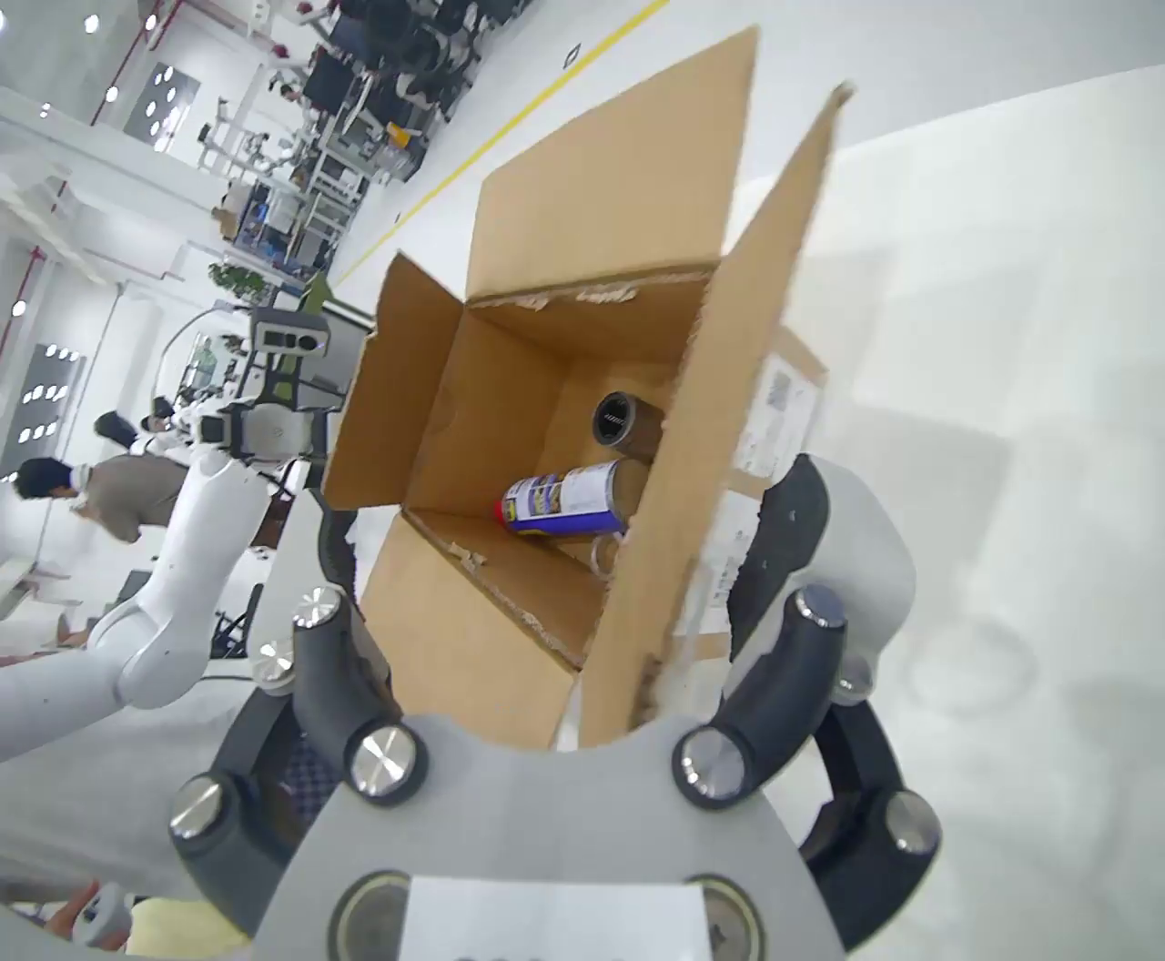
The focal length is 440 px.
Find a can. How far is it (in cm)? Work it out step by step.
Location: (584, 501)
Opposite edges: (568, 472), (580, 535)
Span in the image = √((580 - 568)² + (535 - 472)²) = 64 px
Actual span ≈ 6.1 cm
Distance from the camera = focal length · actual span / span in the image = 440 · 6.1 / 64 = 41.9 cm
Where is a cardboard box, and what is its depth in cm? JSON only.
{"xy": [601, 281], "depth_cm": 28.6}
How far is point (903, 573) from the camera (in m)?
0.07
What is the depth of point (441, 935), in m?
0.04
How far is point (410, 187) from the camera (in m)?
4.07
